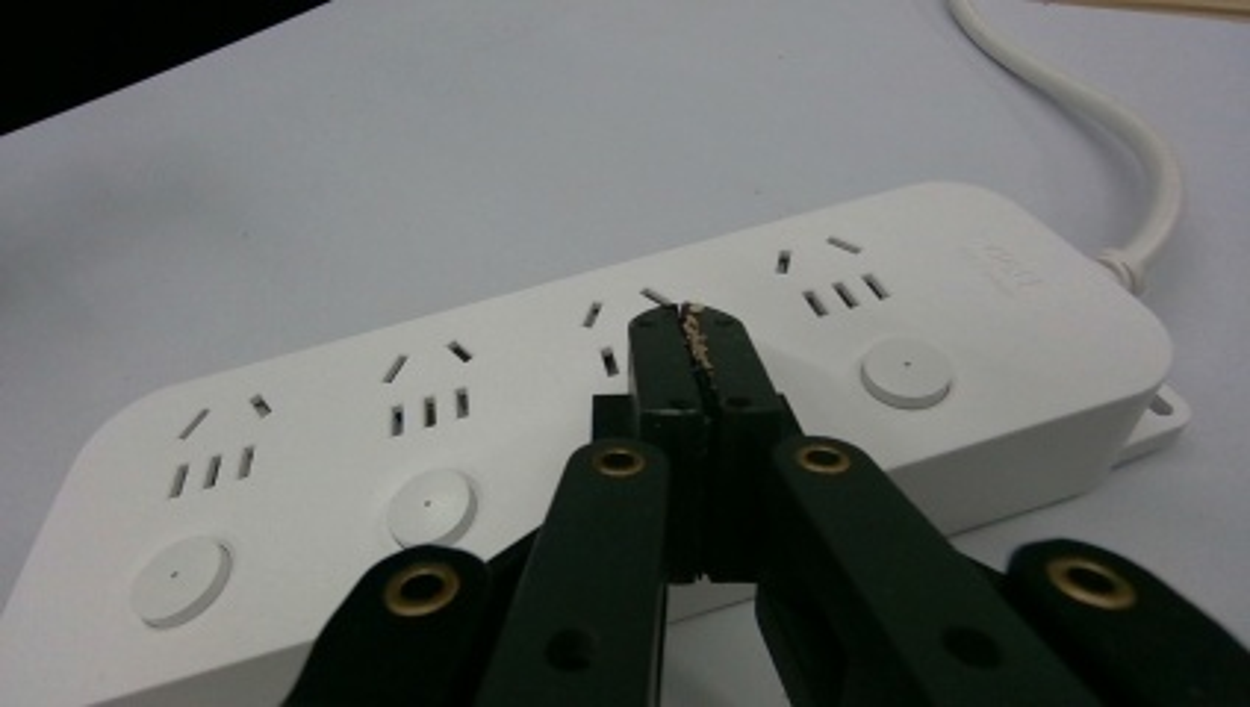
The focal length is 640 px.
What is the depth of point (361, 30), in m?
0.443
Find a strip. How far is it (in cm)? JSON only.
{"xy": [443, 428], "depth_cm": 11.7}
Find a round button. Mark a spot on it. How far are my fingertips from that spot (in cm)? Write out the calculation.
Where the fingertips would meet: pixel (674, 390), depth ≈ 11.2 cm
Round button: pixel (903, 369), depth ≈ 10.9 cm
Forward = object depth - fingertip depth = 10.9 - 11.2 = -0.3 cm
Right of the fingertips ≈ 3.9 cm
Down from the fingertips ≈ -0.4 cm
Straight-line distance = sqrt(forward^2 + right^2 + down^2) = sqrt((-0.3)^2 + 3.9^2 + (-0.4)^2) = 3.9 cm
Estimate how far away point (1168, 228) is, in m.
0.144
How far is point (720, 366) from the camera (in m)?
0.087
